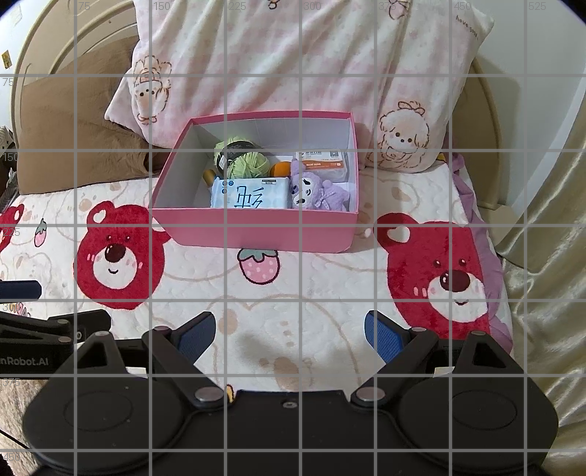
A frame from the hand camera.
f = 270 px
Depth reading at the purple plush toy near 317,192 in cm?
The distance from the camera to the purple plush toy near 317,192 is 43.0 cm.
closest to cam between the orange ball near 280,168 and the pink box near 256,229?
Of the two, the orange ball near 280,168 and the pink box near 256,229, the one nearest the camera is the pink box.
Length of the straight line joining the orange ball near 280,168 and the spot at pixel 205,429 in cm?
The vector from the orange ball near 280,168 to the spot at pixel 205,429 has a length of 45.3 cm.
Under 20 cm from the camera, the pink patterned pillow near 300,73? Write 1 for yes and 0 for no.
0
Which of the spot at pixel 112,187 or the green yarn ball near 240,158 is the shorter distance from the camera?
The nearer to the camera, of the spot at pixel 112,187 and the green yarn ball near 240,158, is the green yarn ball near 240,158.
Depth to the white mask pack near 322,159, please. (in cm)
The white mask pack near 322,159 sits 46.4 cm from the camera.
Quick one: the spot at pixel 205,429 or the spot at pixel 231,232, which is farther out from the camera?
For the spot at pixel 231,232 versus the spot at pixel 205,429, the deeper object is the spot at pixel 231,232.
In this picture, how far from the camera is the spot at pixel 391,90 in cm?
In camera coordinates, the spot at pixel 391,90 has a depth of 38.7 cm.
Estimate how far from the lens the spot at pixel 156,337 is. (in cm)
Looking through the camera, the spot at pixel 156,337 is about 8.3 cm away.
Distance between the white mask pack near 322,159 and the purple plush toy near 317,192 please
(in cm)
The 3D distance between the white mask pack near 322,159 and the purple plush toy near 317,192 comes to 7.9 cm.
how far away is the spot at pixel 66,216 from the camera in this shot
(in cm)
Along the camera's viewing axis, the spot at pixel 66,216 is 49.0 cm out.
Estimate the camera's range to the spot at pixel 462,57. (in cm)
The spot at pixel 462,57 appears at a camera distance of 31.3 cm.
